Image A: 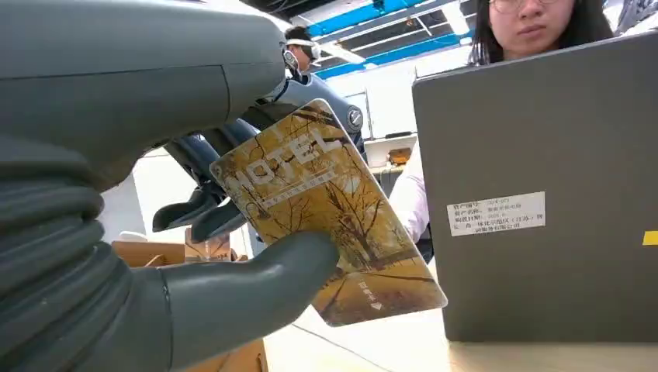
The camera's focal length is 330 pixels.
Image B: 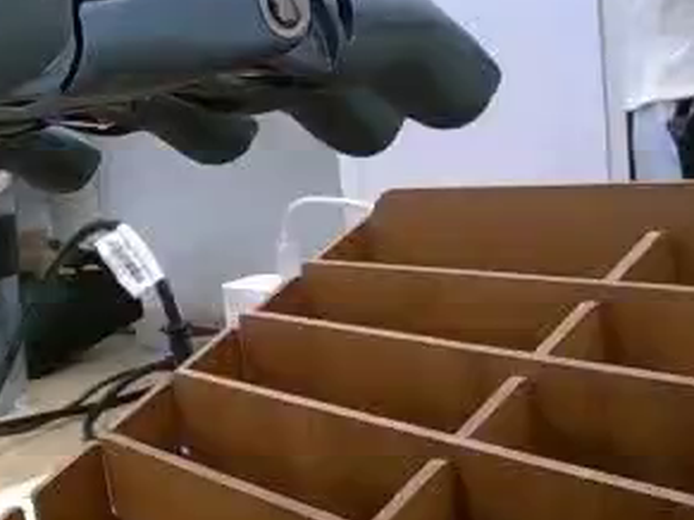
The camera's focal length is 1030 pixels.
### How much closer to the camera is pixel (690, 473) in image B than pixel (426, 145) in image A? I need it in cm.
4.2 cm.

